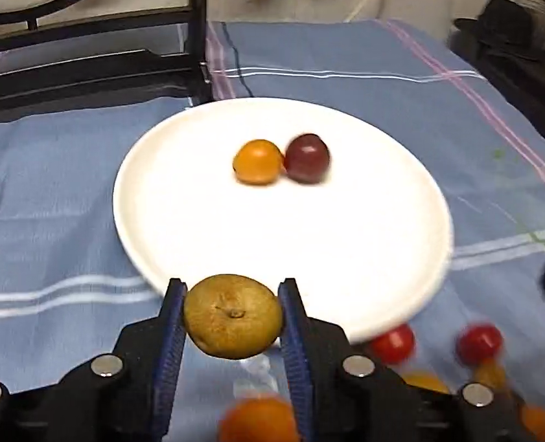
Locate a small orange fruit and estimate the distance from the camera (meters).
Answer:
[258,161], 0.312 meters

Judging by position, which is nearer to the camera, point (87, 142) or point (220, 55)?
point (87, 142)

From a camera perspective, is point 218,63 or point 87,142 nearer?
point 87,142

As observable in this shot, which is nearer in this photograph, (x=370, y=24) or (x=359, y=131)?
(x=359, y=131)

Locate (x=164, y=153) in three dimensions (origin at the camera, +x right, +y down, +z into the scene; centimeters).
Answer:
(-9.0, -5.7, 32.2)

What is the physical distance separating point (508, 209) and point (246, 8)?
36.76 inches

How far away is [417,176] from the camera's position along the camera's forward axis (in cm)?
33.0

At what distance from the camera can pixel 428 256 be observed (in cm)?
27.4

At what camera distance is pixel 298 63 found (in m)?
0.518

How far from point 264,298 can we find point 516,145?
1.521ft

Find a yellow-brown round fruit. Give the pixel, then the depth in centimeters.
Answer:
(231, 314), 10.3 centimeters

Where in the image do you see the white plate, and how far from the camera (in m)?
[210,222], 0.298 m

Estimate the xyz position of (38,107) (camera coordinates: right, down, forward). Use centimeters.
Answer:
(-26.2, -12.6, 37.9)

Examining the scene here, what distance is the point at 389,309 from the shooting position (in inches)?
9.32

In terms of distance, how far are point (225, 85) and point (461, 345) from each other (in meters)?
0.374

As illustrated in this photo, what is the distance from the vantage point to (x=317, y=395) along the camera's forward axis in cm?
7.6

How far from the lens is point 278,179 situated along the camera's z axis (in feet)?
1.116

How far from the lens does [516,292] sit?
0.941ft

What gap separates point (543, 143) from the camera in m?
0.438

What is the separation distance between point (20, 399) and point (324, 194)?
29.2 centimetres

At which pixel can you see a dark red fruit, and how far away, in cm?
(308, 158), 31.8 cm
